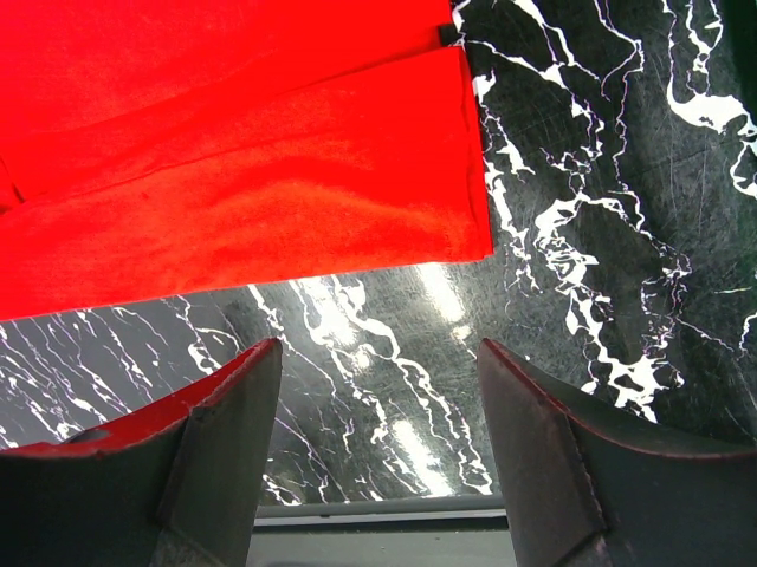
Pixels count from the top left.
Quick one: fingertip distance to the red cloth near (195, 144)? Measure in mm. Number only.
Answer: 214
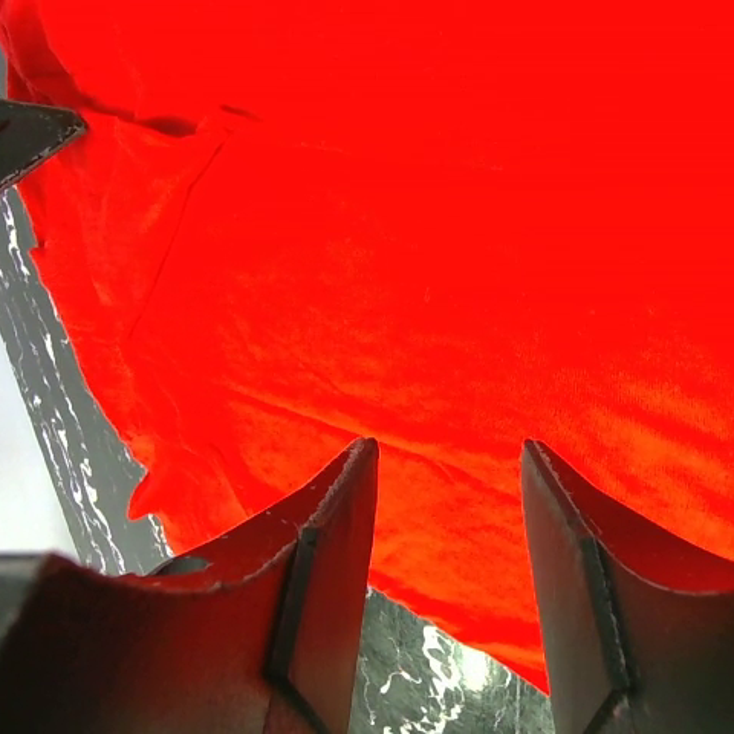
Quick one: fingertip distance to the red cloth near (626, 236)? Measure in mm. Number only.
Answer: 101
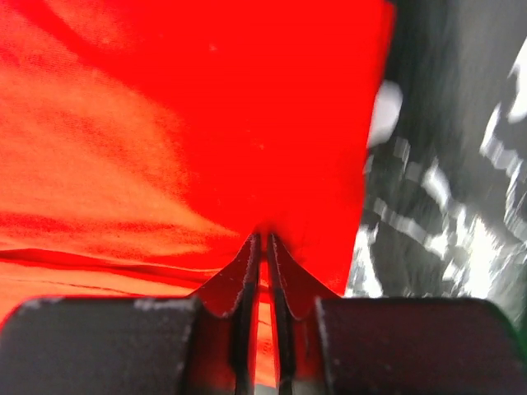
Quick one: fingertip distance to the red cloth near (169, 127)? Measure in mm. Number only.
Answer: 66
